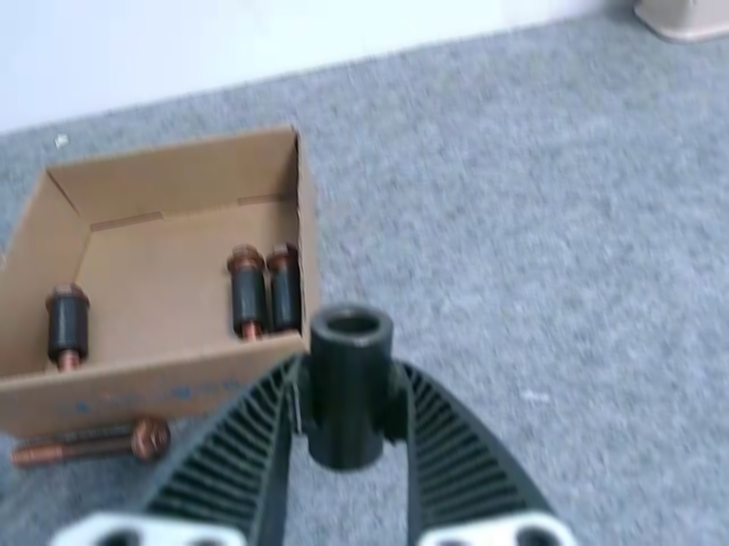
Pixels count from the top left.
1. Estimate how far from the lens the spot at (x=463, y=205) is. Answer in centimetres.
approx. 32.0 cm
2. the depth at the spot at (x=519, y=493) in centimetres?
approx. 8.2 cm
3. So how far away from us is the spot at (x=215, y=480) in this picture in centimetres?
approx. 8.4 cm
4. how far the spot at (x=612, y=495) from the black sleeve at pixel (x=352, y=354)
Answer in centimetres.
approx. 16.4 cm
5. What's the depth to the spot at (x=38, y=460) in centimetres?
approx. 23.9 cm
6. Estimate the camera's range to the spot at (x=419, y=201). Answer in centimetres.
approx. 32.7 cm
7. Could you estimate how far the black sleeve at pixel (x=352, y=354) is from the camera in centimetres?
approx. 10.0 cm
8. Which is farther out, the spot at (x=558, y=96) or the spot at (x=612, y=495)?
the spot at (x=558, y=96)
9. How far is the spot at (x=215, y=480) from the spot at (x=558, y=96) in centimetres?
approx. 37.6 cm
